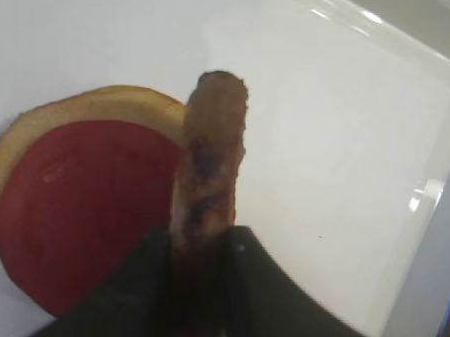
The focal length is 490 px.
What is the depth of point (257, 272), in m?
0.093
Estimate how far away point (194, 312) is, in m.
0.111
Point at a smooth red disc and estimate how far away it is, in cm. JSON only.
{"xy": [79, 213], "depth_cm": 18.6}
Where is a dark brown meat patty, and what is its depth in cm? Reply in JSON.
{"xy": [213, 153], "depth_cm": 10.4}
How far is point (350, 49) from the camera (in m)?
0.236
